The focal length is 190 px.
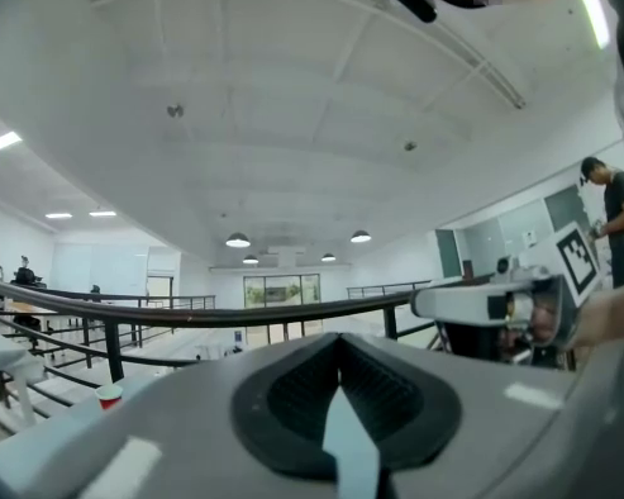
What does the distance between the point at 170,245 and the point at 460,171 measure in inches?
276.60

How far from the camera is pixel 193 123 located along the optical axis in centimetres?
270.4

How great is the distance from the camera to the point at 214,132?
300.3 cm

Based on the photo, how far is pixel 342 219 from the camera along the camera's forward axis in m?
6.774

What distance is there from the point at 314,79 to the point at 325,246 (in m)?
5.882

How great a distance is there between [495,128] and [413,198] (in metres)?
2.759

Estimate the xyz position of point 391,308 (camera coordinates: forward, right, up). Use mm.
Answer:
(1012, 453, -344)

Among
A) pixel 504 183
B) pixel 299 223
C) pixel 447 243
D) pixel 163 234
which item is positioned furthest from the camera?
pixel 299 223

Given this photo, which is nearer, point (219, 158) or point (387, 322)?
point (387, 322)

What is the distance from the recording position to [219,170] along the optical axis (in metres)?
4.031

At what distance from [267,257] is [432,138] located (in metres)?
6.590

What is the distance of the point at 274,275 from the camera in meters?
7.281

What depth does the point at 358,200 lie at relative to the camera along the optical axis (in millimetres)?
5710

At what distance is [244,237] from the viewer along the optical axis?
435.4 cm

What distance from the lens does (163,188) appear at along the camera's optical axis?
3330 mm

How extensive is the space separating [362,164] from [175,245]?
490.3 centimetres

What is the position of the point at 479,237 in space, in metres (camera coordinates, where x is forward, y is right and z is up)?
(4.537, 5.066, 0.340)

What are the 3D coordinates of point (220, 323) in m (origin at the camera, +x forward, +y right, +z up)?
(0.786, -0.405, -0.325)

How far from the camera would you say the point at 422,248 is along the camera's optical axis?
509.6 cm

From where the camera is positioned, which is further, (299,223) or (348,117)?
(299,223)

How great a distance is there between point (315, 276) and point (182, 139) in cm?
593.2

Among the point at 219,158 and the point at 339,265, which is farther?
the point at 339,265

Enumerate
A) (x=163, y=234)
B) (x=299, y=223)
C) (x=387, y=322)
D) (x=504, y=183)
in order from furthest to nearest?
(x=299, y=223)
(x=163, y=234)
(x=504, y=183)
(x=387, y=322)
